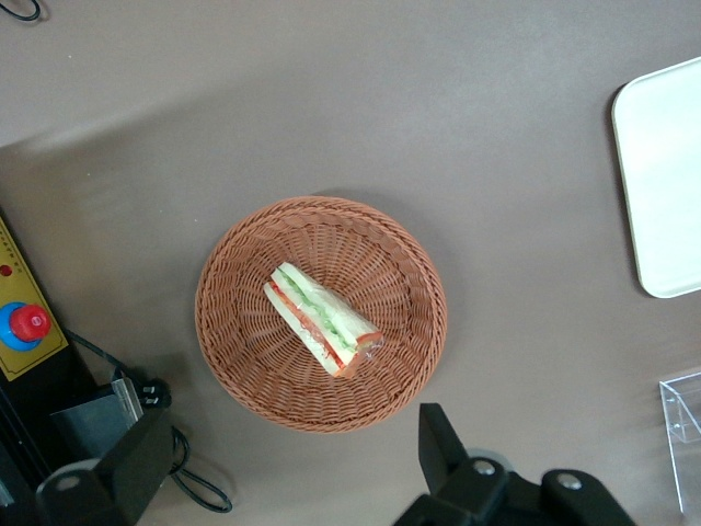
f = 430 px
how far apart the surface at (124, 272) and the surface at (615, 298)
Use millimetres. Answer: 624 mm
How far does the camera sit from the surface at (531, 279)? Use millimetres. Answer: 530 mm or so.
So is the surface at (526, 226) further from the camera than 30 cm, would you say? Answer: Yes.
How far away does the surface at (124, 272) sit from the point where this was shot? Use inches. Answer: Approximately 21.3 in.
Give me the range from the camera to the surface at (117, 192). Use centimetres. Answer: 51.6 cm.
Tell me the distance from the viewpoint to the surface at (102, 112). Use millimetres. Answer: The camera is 493 mm from the surface at (102, 112).
